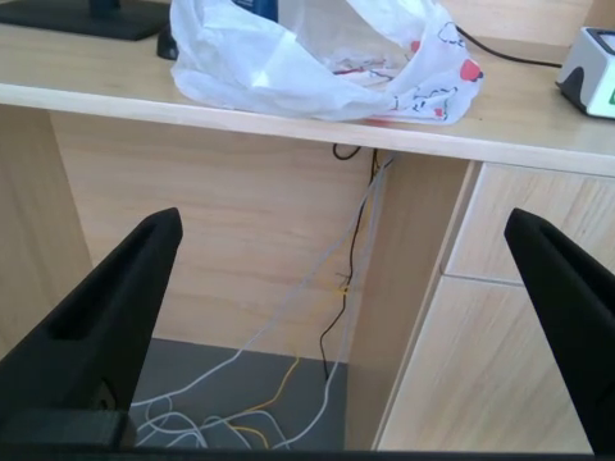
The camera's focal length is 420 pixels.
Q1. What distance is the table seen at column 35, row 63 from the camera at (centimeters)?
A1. 42.3

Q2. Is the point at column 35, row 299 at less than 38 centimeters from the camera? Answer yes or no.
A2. No.

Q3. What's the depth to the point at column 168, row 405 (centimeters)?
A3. 112.6

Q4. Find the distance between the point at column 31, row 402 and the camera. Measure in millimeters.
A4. 66

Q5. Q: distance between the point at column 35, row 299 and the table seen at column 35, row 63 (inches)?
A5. 27.9

